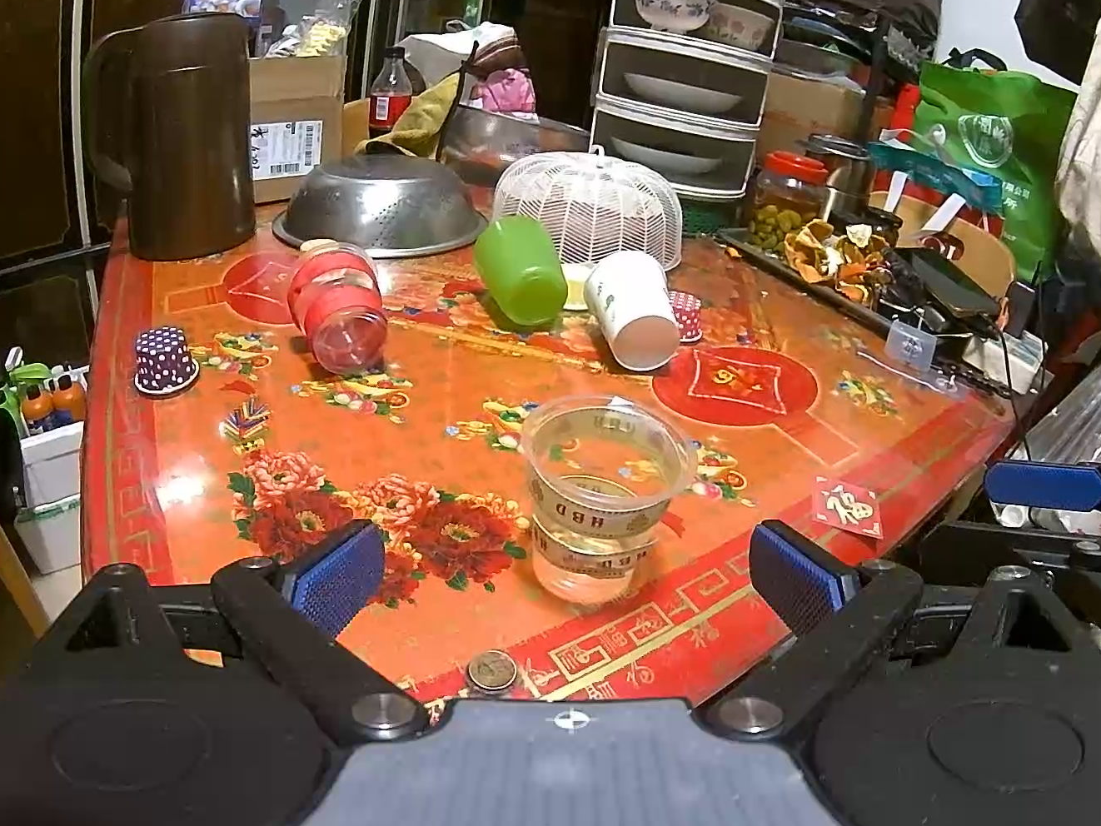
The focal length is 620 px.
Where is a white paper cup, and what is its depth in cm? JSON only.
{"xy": [633, 312], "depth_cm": 45.2}
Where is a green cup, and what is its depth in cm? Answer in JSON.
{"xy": [520, 271], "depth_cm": 48.8}
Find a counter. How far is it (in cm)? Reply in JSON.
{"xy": [150, 462], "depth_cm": 30.9}
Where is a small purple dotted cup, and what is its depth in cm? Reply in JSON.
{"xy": [164, 360], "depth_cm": 35.5}
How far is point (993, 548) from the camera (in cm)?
13.4
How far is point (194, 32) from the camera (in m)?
0.466
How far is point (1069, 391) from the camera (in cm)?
68.3
